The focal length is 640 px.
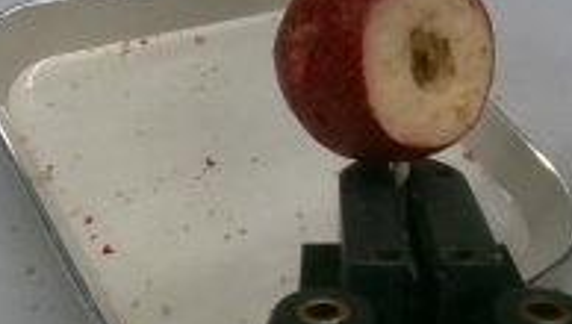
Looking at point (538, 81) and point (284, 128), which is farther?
point (538, 81)

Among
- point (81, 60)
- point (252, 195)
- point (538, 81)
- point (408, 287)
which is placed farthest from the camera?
point (538, 81)

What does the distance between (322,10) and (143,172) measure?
0.115m

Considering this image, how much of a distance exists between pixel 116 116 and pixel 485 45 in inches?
5.43

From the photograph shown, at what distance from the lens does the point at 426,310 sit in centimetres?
7.8

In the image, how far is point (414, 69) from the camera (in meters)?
0.087

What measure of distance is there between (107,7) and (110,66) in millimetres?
19

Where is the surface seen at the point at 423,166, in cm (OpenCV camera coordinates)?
(2.1, 0.1, 9.9)

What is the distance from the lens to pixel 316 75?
8.6cm

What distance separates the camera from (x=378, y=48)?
83 mm

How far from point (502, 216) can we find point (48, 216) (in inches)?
5.52

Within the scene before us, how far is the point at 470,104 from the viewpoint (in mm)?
88

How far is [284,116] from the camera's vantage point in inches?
8.51

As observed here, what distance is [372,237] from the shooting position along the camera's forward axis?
82mm

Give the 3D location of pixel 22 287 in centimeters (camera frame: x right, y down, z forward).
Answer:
(-6.4, 3.1, 16.1)

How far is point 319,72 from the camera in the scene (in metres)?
0.085

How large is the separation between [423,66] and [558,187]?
0.139 meters

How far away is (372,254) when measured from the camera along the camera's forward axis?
0.257 ft

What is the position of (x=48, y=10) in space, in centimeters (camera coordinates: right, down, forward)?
(-7.2, -4.7, 20.3)

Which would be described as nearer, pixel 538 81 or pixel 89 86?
pixel 89 86

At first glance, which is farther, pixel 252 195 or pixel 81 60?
pixel 81 60

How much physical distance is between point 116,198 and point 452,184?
11.2cm

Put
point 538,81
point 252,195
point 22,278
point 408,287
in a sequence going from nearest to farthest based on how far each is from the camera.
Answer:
1. point 408,287
2. point 22,278
3. point 252,195
4. point 538,81
